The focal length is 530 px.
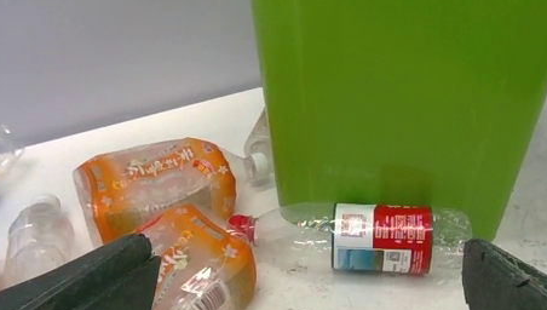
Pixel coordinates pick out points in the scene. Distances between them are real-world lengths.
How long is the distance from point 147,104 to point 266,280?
35.7cm

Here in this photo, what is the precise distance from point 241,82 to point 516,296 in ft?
2.351

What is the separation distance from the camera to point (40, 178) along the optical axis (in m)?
0.652

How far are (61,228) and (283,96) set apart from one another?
25.5cm

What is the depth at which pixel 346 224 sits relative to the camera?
0.470 m

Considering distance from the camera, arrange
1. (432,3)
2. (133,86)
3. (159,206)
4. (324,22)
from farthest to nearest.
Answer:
(133,86) → (159,206) → (324,22) → (432,3)

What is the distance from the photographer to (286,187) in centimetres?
53.4

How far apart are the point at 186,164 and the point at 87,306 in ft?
1.464

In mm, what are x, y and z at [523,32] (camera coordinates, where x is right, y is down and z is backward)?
(183, -90, -371)

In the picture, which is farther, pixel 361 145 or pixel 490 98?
pixel 361 145

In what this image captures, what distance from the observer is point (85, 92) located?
713mm

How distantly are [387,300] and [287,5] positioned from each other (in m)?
0.274

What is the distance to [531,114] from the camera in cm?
41.8

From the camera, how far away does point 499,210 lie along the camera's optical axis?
491 mm

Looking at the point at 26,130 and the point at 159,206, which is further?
the point at 26,130

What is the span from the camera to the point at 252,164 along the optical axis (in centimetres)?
60.1

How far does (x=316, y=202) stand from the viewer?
502mm

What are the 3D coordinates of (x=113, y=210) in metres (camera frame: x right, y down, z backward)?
(-0.147, 0.052, -0.500)

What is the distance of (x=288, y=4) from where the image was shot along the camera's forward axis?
0.407 meters

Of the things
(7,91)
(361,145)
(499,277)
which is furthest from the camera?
(7,91)

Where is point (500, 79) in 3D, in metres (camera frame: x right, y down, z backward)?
(0.177, -0.059, -0.397)

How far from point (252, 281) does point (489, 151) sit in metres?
0.238

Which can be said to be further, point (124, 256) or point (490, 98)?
point (490, 98)
